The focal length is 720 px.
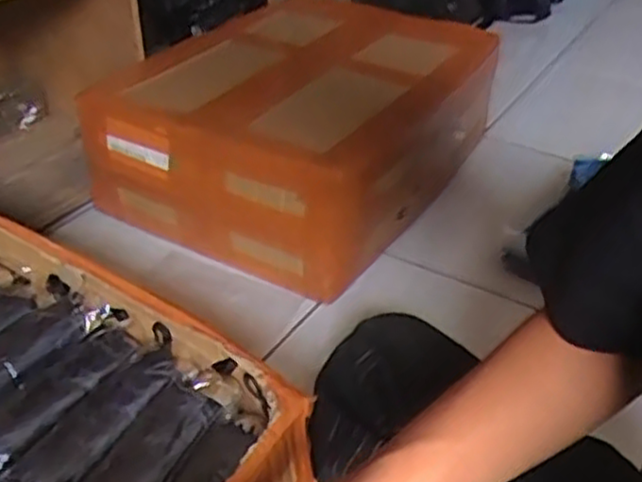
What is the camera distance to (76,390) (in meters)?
0.616

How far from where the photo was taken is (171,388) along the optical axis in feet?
1.957

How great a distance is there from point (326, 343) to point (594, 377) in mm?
491

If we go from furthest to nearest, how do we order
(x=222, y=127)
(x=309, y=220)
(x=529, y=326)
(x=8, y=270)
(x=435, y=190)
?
(x=435, y=190) → (x=222, y=127) → (x=309, y=220) → (x=8, y=270) → (x=529, y=326)

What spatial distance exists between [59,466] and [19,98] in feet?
2.309

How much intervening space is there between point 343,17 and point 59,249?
0.775m

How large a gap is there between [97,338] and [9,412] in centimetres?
9.9

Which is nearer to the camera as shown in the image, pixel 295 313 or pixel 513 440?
pixel 513 440

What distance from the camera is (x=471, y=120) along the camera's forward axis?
1136mm

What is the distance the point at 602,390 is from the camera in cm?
41.1

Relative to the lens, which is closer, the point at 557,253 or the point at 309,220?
the point at 557,253

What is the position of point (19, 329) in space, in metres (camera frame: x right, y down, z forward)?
(-0.272, 0.080, 0.656)

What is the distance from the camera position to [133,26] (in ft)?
3.359

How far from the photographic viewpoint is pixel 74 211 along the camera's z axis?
101.3 centimetres

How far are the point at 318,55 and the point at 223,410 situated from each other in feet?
2.452

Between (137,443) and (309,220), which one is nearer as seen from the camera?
(137,443)

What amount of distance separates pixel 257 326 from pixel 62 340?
0.936 ft

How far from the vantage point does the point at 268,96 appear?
105.4 centimetres

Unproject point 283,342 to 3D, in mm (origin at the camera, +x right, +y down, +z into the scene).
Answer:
(-44, 119, 848)

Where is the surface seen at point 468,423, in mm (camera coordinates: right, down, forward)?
(81, 100, 394)

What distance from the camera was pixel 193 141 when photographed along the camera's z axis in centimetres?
88.3

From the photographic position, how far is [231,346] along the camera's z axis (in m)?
0.573

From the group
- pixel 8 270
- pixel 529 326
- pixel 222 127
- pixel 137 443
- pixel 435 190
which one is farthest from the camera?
pixel 435 190
